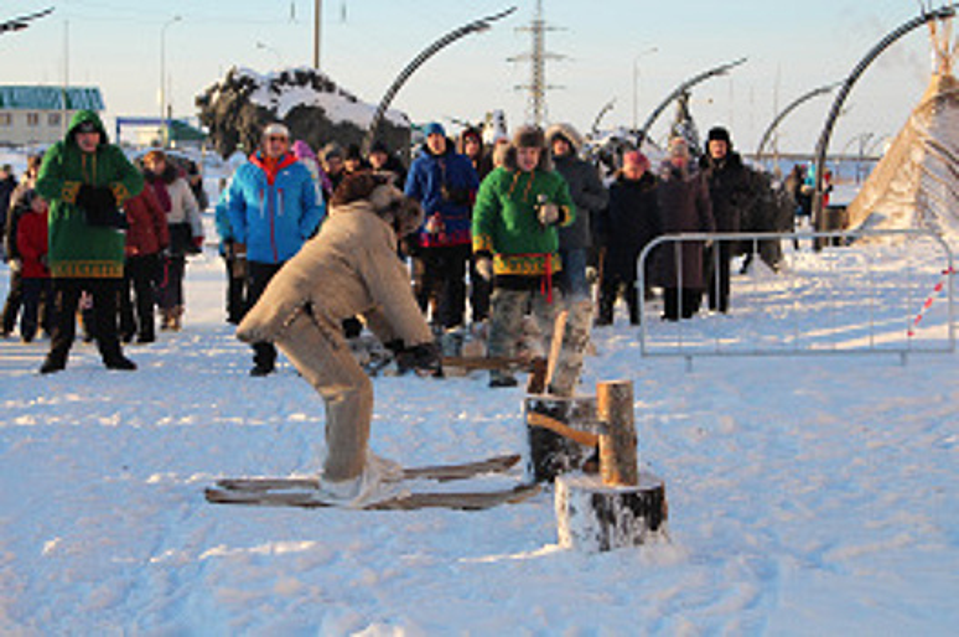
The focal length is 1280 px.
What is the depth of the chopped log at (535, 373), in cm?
624.2
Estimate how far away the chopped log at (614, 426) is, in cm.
482.8
